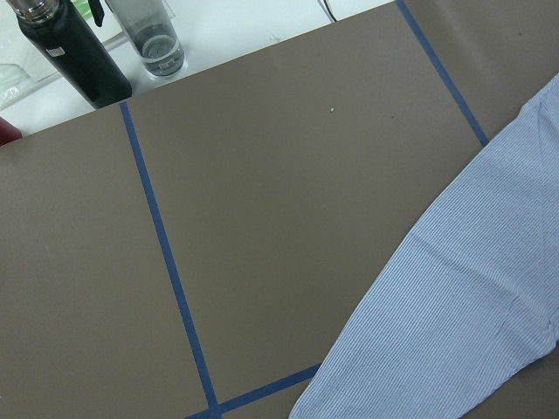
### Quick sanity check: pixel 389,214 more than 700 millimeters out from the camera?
No.

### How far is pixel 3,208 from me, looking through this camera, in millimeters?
509 millimeters.

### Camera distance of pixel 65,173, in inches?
20 inches.

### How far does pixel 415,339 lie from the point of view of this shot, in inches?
17 inches.

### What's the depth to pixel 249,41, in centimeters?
68 centimeters.

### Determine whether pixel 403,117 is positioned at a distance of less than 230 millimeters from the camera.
No.

